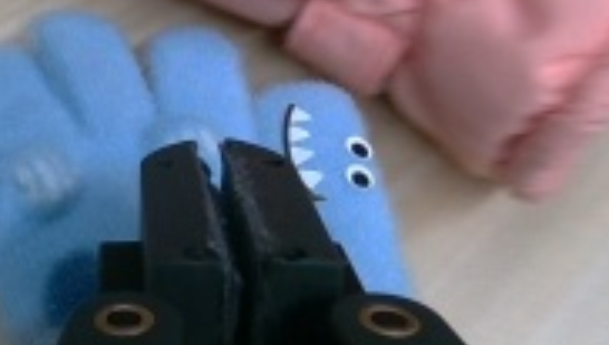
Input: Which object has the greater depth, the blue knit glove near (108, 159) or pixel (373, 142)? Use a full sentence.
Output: From the camera's viewpoint, the farther of the blue knit glove near (108, 159) and pixel (373, 142) is pixel (373, 142).
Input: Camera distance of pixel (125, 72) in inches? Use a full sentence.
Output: Pixel (125, 72) has a depth from the camera of 5.5 inches.
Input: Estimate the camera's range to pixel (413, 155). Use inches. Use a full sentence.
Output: The distance from the camera to pixel (413, 155) is 6.9 inches.
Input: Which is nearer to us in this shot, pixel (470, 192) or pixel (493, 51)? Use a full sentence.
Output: Between pixel (470, 192) and pixel (493, 51), the one more in the foreground is pixel (493, 51).
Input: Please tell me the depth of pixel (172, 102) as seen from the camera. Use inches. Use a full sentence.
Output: Pixel (172, 102) has a depth from the camera of 5.5 inches.
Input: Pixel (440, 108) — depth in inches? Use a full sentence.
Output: Pixel (440, 108) sits 5.9 inches from the camera.
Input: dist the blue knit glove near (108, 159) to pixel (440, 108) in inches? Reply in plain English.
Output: Straight-line distance, the blue knit glove near (108, 159) to pixel (440, 108): 2.6 inches.
